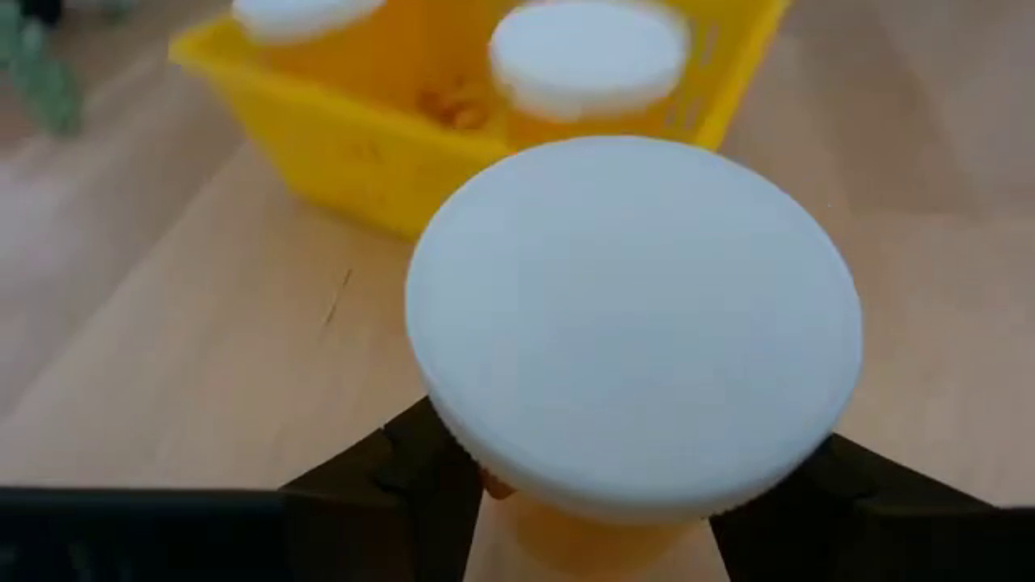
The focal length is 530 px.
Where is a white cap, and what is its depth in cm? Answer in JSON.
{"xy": [591, 55], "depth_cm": 11.3}
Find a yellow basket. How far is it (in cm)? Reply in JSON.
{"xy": [379, 164], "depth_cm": 13.6}
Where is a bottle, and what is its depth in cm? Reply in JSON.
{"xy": [343, 42], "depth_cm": 16.2}
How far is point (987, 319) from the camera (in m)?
0.151
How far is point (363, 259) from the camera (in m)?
0.170
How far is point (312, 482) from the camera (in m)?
0.060
